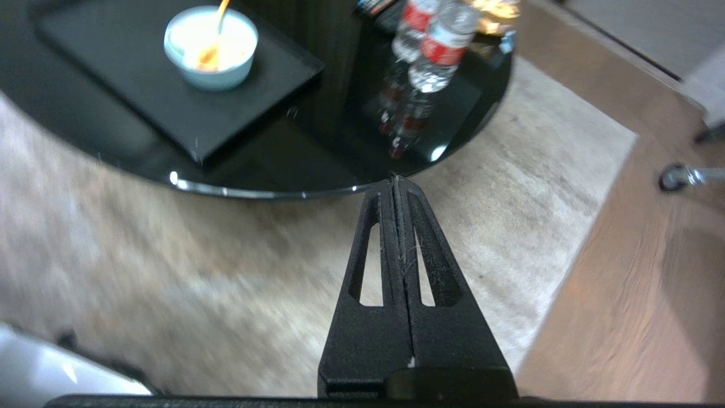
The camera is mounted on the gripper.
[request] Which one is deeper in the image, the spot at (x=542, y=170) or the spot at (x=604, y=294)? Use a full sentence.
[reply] Between the spot at (x=604, y=294) and the spot at (x=542, y=170), the one lying at greater depth is the spot at (x=542, y=170).
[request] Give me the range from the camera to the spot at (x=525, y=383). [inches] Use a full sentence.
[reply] The depth of the spot at (x=525, y=383) is 34.2 in.
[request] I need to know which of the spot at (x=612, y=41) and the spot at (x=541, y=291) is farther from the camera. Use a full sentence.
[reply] Seen from the camera, of the spot at (x=612, y=41) and the spot at (x=541, y=291) the further one is the spot at (x=612, y=41).
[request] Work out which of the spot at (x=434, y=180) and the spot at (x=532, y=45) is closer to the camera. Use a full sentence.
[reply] Between the spot at (x=434, y=180) and the spot at (x=532, y=45), the one closer to the camera is the spot at (x=434, y=180).
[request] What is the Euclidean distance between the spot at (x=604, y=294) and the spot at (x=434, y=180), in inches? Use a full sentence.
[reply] In the real scene, the spot at (x=604, y=294) and the spot at (x=434, y=180) are separated by 23.2 in, point to point.
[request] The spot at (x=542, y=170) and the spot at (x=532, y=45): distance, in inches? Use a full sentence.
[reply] From the spot at (x=542, y=170) to the spot at (x=532, y=45) it is 29.2 in.
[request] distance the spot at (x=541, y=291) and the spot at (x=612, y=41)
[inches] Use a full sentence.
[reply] The spot at (x=541, y=291) and the spot at (x=612, y=41) are 58.2 in apart.
